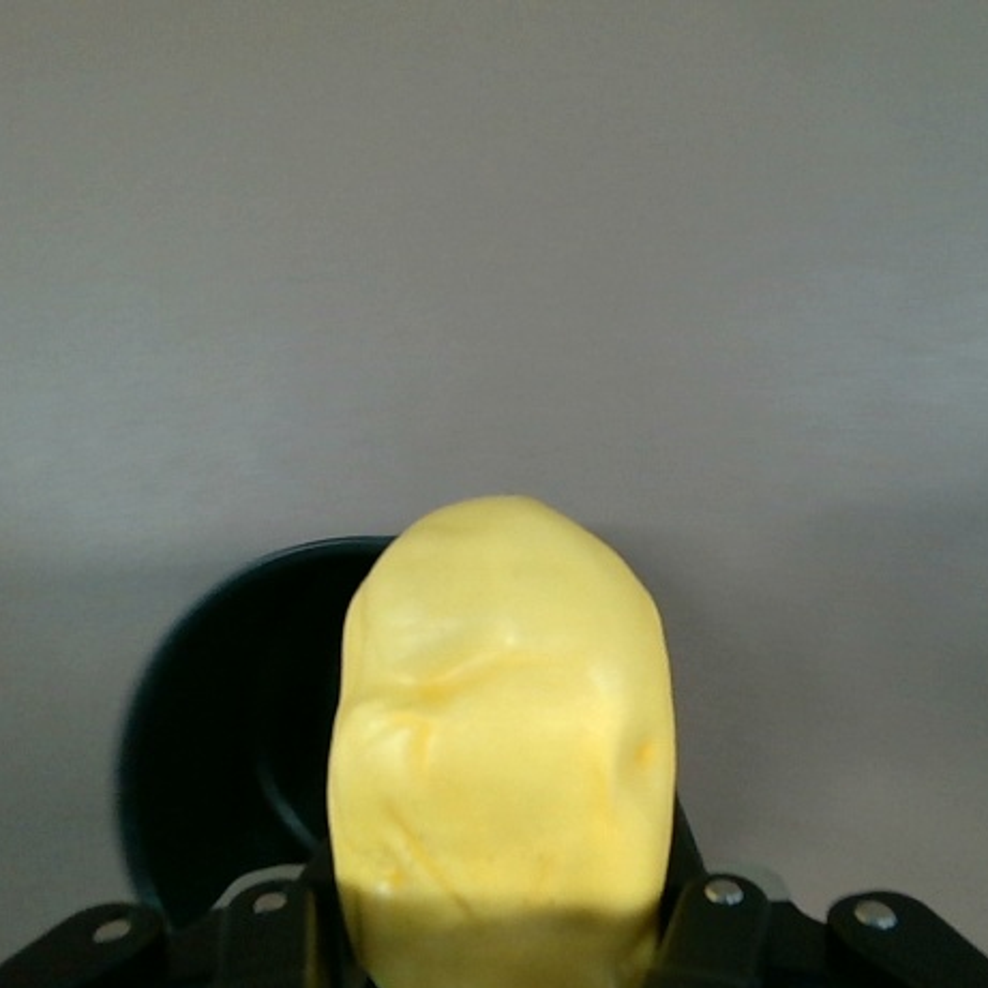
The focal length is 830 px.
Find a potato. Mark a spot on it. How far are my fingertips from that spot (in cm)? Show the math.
Where the fingertips would meet: pixel (516, 819), depth ≈ 16.4 cm
Potato: pixel (502, 766), depth ≈ 11.1 cm
Forward = object depth - fingertip depth = 11.1 - 16.4 = -5.3 cm
Right of the fingertips ≈ 0.2 cm
Down from the fingertips ≈ -2.6 cm
Distance = sqrt(forward^2 + right^2 + down^2) = sqrt((-5.3)^2 + 0.2^2 + (-2.6)^2) = 5.9 cm
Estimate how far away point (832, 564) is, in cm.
32.0
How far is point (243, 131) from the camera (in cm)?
33.0
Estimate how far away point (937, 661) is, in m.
0.319
